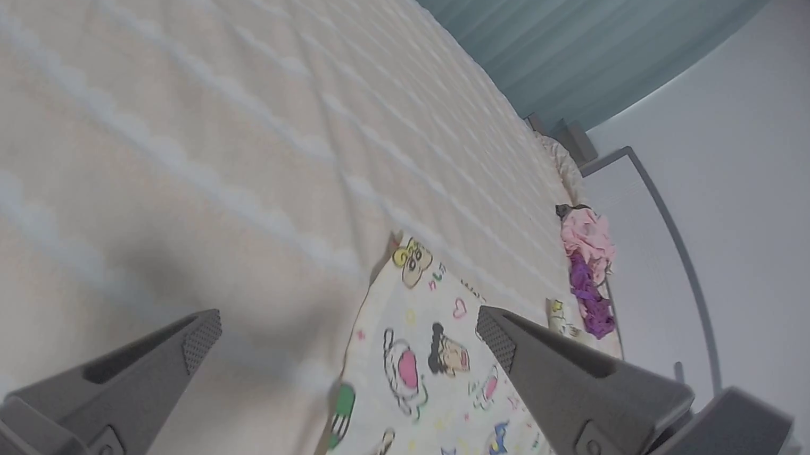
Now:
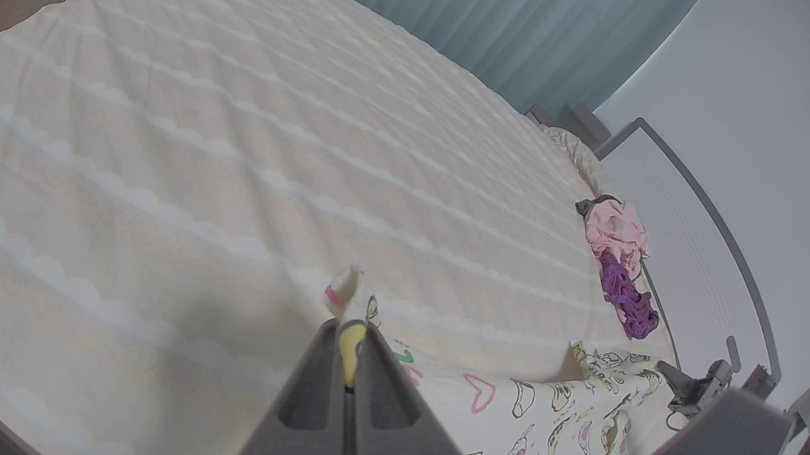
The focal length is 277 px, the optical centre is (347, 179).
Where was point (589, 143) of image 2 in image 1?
[576, 158]
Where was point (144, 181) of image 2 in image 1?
[229, 72]
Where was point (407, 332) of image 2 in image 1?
[426, 248]
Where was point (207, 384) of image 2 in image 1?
[278, 248]
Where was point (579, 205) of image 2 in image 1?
[558, 207]
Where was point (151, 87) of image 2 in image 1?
[230, 1]
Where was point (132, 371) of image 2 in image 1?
[211, 226]
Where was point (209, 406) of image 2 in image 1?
[278, 268]
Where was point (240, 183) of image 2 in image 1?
[308, 96]
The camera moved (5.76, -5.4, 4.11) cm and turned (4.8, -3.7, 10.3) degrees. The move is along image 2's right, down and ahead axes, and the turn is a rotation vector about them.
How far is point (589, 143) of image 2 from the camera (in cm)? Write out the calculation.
Same point in image 1: (576, 158)
Lens distortion: too large to triangulate
Depth ≈ 131.3 cm
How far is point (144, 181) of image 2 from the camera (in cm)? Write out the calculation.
Same point in image 1: (229, 72)
Lens distortion: too large to triangulate
Depth ≈ 18.2 cm
